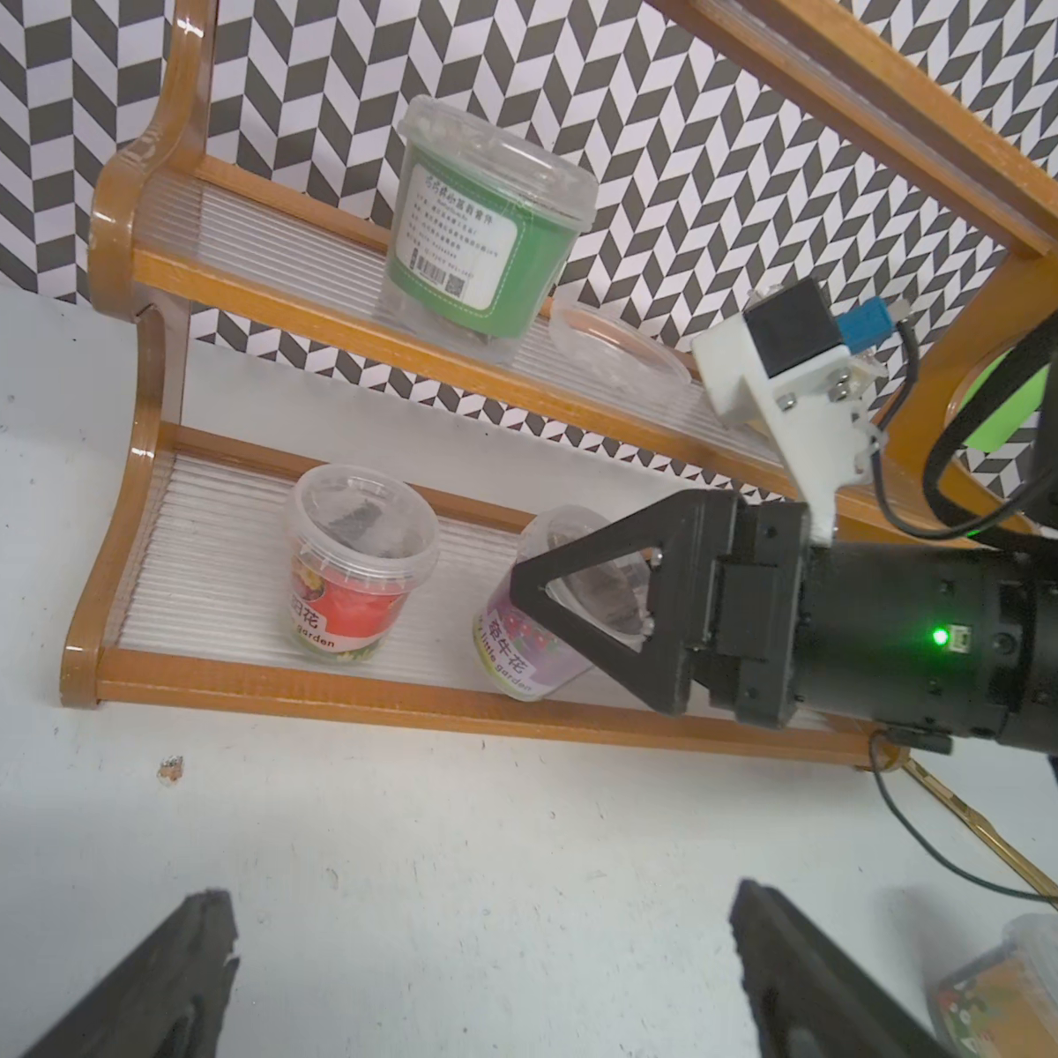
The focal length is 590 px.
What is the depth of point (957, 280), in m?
0.632
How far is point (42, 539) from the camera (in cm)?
29.4
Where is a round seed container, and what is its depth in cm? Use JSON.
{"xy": [494, 204], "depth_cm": 20.5}
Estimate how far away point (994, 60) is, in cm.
50.9
